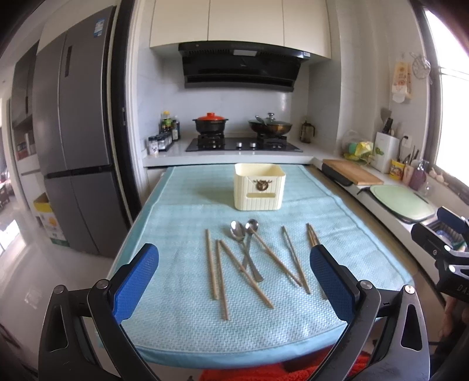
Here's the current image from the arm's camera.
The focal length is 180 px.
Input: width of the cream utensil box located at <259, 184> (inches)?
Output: 6.3
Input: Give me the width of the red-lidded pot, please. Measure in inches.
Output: 7.9
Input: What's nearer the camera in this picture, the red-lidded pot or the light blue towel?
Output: light blue towel
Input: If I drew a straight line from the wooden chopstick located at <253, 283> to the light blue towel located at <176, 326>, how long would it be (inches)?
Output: 7.0
